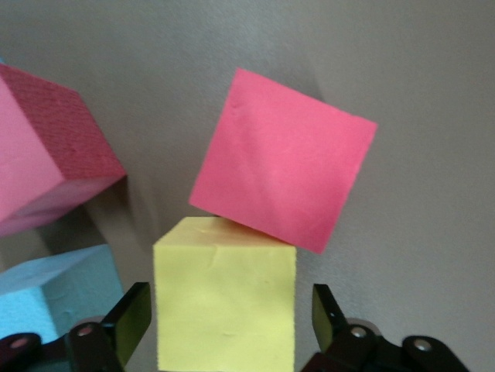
Seen in this image, does the pink block located at x=286, y=154 lie right or left of the gripper? Right
Which side is the pink block located at x=286, y=154 on compared to the blue block located at x=52, y=292 in the image, right or left? Right
Across the image, toward the blue block located at x=52, y=292, which way does the yellow block located at x=226, y=275 need to go? Left or right? Left
To head to the pink block located at x=286, y=154, should the yellow block located at x=226, y=275 move down or up in the image? Up
The blue block located at x=52, y=292 is the goal: which vertical direction on screen gets the pink block located at x=286, y=154 there? Down
